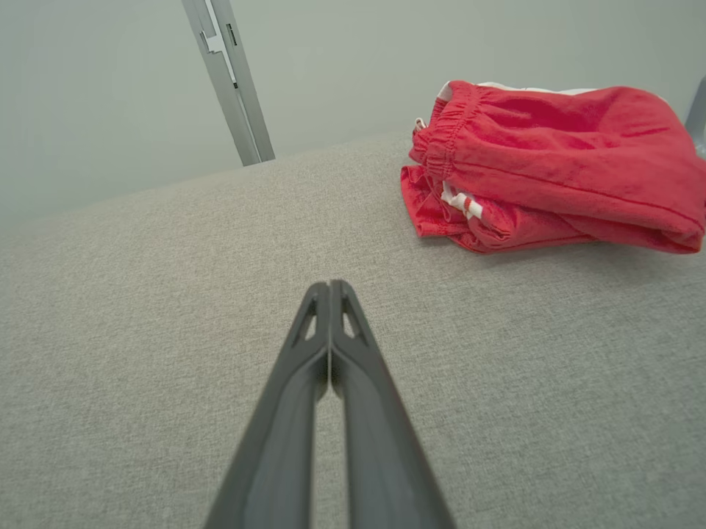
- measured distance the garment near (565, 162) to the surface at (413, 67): 0.60 m
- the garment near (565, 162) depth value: 0.21 m
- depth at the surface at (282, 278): 0.26 m
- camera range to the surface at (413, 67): 0.71 m
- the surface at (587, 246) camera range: 0.25 m
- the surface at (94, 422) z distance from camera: 0.19 m
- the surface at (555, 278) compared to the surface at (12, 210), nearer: the surface at (555, 278)
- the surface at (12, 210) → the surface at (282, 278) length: 0.85 m
